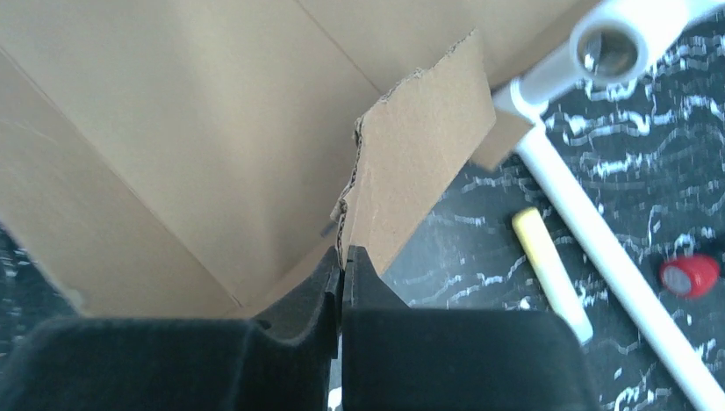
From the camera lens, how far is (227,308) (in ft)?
0.83

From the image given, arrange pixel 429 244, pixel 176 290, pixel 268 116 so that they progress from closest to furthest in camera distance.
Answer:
pixel 176 290
pixel 268 116
pixel 429 244

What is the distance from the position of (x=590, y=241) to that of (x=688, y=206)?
0.14 m

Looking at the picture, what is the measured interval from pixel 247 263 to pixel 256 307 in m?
0.03

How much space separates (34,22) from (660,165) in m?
0.53

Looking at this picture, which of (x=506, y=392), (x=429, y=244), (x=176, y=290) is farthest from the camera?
(x=429, y=244)

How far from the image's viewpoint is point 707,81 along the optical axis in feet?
1.29

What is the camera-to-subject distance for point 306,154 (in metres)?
0.28

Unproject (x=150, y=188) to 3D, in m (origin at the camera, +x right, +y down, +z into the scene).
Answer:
(-0.138, -0.011, 0.248)

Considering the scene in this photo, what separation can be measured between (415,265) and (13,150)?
0.27 metres

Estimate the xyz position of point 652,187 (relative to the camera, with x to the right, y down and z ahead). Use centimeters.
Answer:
(27.8, -1.7, 36.0)

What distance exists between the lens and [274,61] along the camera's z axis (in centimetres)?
28.7

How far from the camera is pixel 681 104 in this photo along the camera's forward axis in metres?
0.38

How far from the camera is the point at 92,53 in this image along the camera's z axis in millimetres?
253

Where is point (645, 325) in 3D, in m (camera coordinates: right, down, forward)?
(0.240, 0.102, 0.316)

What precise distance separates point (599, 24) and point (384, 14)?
18.2cm

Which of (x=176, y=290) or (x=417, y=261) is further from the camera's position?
(x=417, y=261)

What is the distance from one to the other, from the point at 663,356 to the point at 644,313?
4.4cm

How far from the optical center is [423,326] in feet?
0.11

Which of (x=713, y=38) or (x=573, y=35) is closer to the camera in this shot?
(x=573, y=35)

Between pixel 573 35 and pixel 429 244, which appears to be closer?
pixel 573 35

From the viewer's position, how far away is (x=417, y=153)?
0.18m

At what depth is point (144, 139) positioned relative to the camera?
0.25 m
